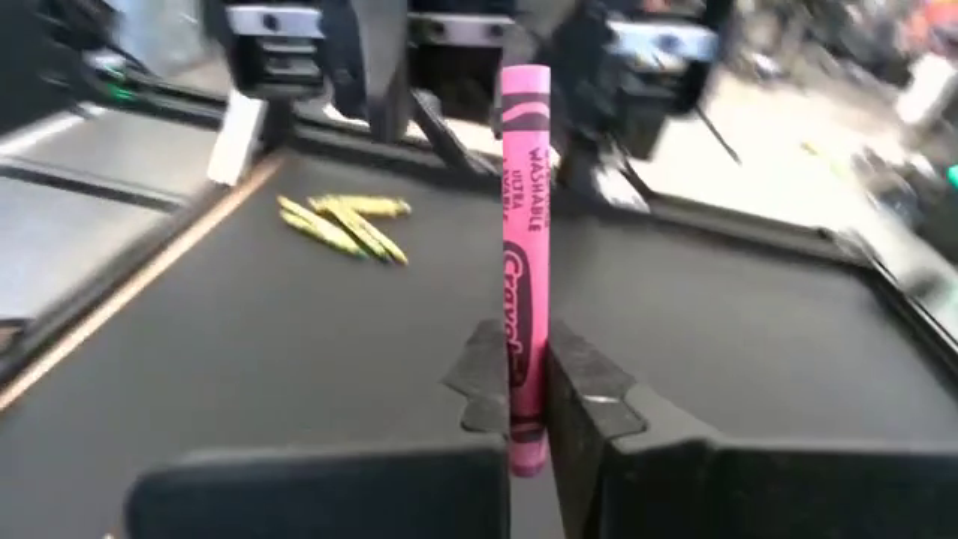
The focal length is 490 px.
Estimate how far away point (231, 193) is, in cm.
48.9
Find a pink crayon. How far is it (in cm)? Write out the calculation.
Location: (527, 171)
Opposite edges: (526, 66), (526, 475)
Size in the image = 475 - 66 = 409 px
True size ≈ 8.0 cm
Depth = focal length · true size / size in the image = 490 · 8.0 / 409 = 9.6 cm
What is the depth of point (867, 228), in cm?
276.4
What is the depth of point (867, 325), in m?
0.49
